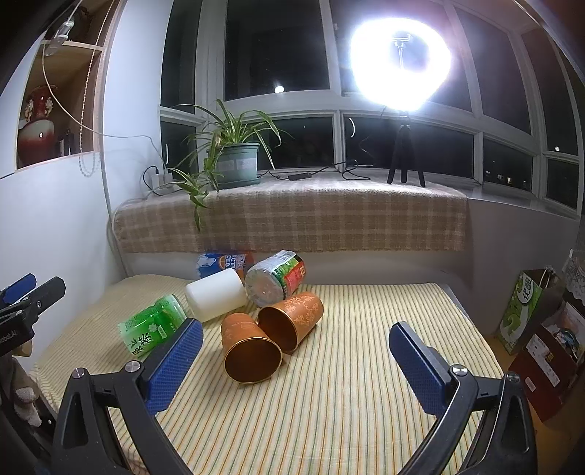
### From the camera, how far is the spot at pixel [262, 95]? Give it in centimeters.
100.2

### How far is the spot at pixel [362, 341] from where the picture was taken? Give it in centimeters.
31.2

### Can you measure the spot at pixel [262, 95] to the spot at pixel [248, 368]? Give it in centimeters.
125.5

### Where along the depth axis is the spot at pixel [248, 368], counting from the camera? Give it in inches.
10.6

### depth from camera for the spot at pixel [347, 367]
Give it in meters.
0.270

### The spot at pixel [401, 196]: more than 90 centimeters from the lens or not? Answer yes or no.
No.

